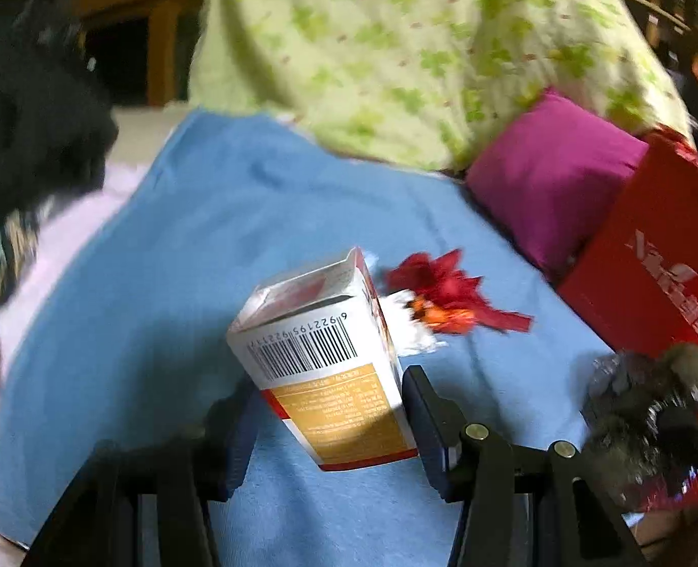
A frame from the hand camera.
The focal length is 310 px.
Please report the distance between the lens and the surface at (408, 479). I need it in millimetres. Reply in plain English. Relative to the camera, the surface at (408, 479) sits at a depth of 214 millimetres.
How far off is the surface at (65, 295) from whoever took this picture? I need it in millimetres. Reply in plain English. From the lens, the surface at (65, 295) is about 261 millimetres away.
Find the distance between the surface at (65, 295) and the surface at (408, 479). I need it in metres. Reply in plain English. The estimated distance from the surface at (408, 479) to the surface at (65, 295) is 0.42 metres.
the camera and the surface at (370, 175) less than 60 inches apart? yes
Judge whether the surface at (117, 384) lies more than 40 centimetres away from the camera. no
